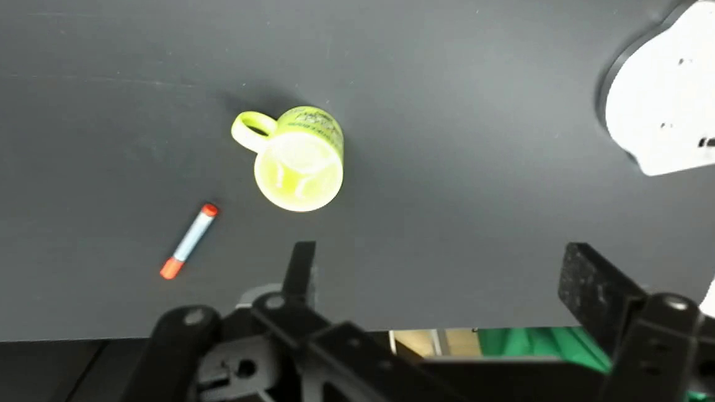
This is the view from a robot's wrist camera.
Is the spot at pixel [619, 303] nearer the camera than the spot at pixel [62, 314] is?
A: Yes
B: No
A

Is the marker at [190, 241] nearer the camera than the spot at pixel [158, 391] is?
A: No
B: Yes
A

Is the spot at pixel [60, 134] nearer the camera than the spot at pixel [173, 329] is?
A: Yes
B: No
B

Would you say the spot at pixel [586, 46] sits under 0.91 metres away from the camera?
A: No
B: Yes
B

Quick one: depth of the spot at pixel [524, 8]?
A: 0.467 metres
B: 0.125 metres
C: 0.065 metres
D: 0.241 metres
A

